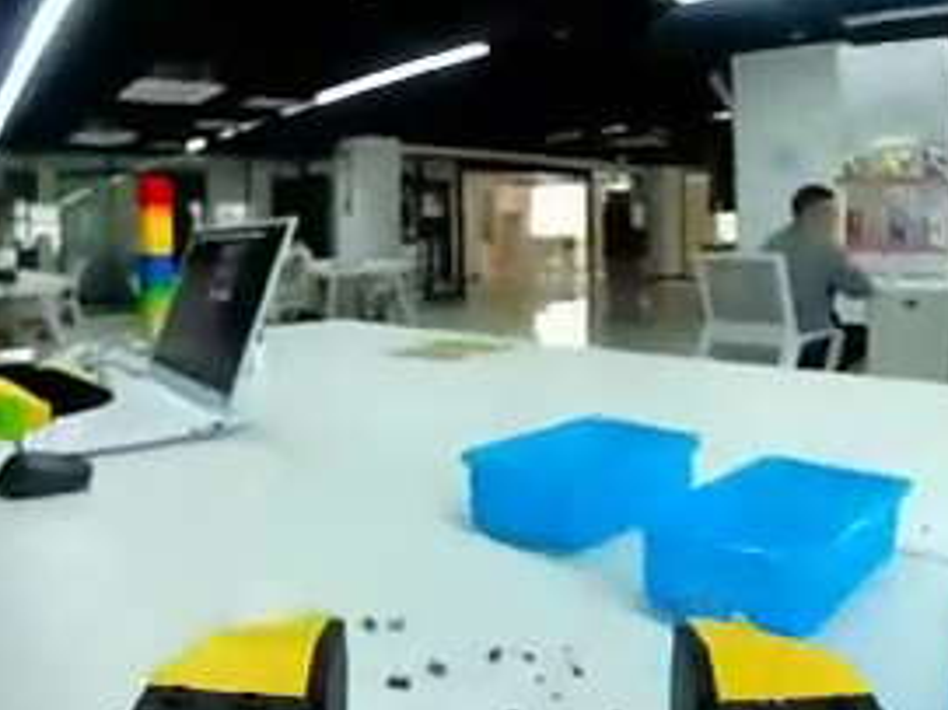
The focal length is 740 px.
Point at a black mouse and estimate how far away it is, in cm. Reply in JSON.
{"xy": [26, 473], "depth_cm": 54.6}
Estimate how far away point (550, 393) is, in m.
1.056
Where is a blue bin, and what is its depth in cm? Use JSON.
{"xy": [571, 484], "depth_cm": 48.5}
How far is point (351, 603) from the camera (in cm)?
41.3
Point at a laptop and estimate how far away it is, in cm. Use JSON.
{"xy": [176, 396], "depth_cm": 92.5}
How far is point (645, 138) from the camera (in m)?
4.810
